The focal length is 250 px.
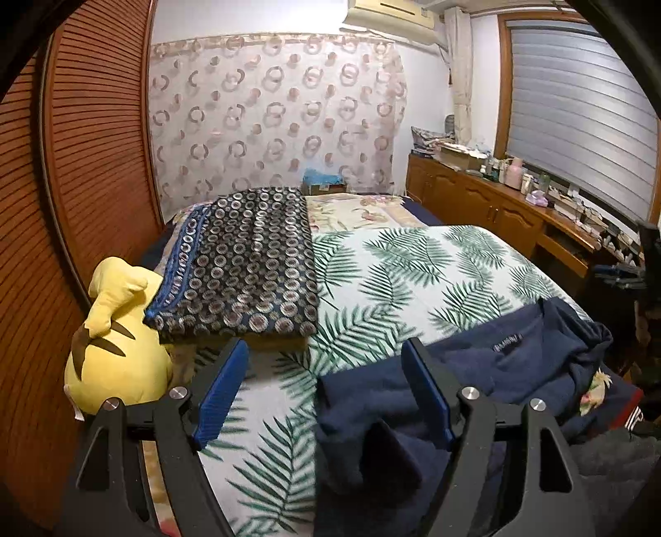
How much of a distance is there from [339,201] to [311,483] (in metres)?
1.480

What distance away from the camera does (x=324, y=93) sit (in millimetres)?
1751

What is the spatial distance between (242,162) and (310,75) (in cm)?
95.2

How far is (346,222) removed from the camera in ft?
4.134

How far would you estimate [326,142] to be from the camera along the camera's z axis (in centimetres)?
201.1

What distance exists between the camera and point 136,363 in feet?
1.200

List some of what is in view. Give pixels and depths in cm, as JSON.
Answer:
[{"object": "navy garment", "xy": [475, 371], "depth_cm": 22.4}, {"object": "bed", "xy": [413, 264], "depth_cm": 43.1}]

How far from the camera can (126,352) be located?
0.359 metres

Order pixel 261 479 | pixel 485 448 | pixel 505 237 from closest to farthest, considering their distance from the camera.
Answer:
pixel 485 448, pixel 261 479, pixel 505 237

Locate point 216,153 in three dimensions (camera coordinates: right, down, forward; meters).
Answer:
(-0.897, -1.033, 1.808)

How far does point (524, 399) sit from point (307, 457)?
23.7 cm

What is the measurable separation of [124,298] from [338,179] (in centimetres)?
199.8

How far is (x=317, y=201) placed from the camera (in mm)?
1474

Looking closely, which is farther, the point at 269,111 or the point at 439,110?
the point at 439,110

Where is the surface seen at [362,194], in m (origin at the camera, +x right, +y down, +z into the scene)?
(0.351, -0.786, 2.290)

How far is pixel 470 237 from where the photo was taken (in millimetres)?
541

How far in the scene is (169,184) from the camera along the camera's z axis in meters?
1.822

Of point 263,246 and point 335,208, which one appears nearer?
point 263,246
